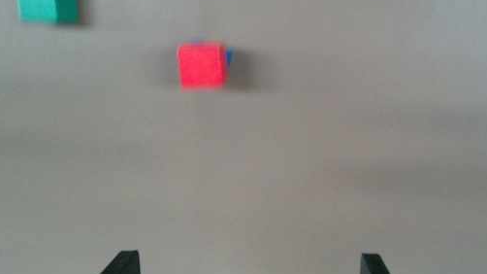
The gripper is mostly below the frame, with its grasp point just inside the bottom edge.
Prompt: Give me the in-plane correction for aiming the gripper at the red block at 202,61. Answer in cm.
Response: left by 7.8, up by 10.2

Prompt: How far should I advance the hand so its fingertips are level with the red block at 202,61? Answer in cm.
Response: 29.8

